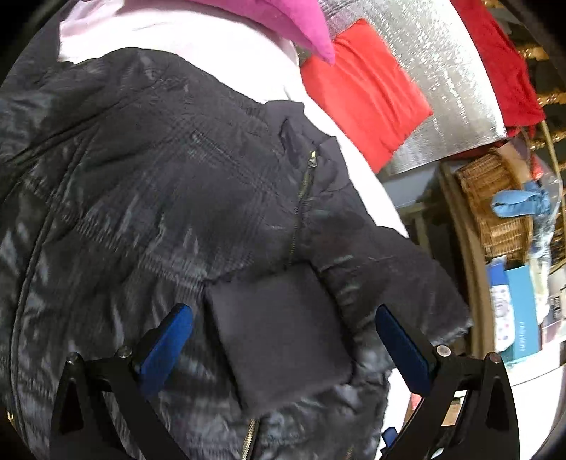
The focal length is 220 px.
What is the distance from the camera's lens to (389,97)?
46.5 cm

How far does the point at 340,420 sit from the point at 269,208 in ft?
0.69

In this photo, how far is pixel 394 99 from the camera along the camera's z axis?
471 millimetres

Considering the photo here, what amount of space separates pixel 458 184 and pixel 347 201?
607 millimetres

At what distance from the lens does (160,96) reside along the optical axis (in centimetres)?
11.3

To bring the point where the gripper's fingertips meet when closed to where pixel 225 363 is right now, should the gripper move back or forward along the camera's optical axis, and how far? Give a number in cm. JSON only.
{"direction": "back", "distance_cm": 2.0}

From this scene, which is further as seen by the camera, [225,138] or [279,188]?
[279,188]

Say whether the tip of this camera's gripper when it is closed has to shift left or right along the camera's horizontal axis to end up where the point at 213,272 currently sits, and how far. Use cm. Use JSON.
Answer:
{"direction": "left", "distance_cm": 4.1}

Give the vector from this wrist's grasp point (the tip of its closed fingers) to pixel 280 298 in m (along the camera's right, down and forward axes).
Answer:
(-0.002, 0.005, 0.017)

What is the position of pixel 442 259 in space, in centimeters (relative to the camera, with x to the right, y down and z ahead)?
(66.7, 7.5, 73.2)

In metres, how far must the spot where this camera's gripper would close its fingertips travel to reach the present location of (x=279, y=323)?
0.02

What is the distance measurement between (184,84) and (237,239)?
0.466 ft

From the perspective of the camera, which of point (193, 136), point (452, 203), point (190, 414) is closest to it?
point (190, 414)

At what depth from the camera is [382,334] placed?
0.309 feet

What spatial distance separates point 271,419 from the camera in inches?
4.36

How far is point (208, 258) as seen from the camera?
11.9cm

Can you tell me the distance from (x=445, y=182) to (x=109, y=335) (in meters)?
0.94

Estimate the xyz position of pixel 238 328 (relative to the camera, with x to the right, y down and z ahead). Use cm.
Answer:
(-2.7, 5.1, 11.9)

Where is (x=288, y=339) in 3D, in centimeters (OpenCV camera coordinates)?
(0.3, 6.8, 14.0)

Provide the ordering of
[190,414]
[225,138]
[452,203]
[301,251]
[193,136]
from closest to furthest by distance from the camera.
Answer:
1. [190,414]
2. [193,136]
3. [225,138]
4. [301,251]
5. [452,203]

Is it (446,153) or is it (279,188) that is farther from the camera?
(446,153)

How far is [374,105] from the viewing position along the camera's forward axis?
46.6cm

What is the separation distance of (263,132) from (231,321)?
169 mm

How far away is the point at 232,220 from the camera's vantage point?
138 mm

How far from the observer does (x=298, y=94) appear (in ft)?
1.03

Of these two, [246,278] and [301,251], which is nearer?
[246,278]

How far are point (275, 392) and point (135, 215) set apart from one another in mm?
136
